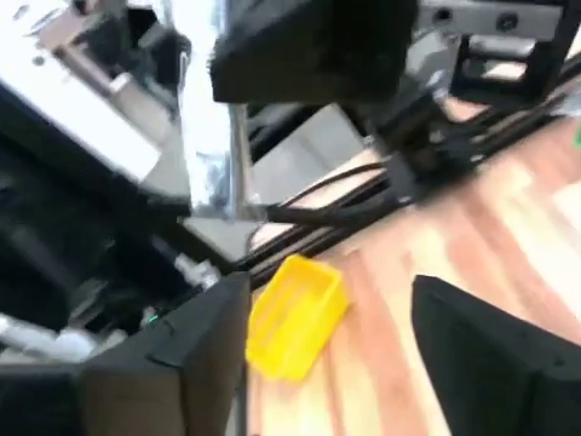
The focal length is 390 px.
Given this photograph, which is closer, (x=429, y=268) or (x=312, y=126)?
(x=429, y=268)

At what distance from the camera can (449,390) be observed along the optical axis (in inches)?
3.29

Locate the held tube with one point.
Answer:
(210, 150)

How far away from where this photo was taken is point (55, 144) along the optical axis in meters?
0.48

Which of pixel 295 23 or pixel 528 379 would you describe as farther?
pixel 295 23

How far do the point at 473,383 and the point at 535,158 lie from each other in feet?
1.64

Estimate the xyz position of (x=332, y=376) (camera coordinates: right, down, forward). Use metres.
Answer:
(0.051, 0.194, 0.478)

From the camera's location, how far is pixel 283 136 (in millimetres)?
896

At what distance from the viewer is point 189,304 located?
3.25 inches

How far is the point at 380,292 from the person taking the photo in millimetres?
509

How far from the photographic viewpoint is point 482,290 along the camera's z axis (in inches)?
16.70

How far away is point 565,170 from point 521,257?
0.12 meters

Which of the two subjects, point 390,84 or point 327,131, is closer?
point 390,84

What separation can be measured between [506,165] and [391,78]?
437mm

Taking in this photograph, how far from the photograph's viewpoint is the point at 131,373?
4.5 cm

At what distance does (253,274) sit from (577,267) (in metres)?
0.46

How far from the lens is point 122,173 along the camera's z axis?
52.4 cm

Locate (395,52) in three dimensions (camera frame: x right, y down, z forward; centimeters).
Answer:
(3.7, -5.8, 13.7)
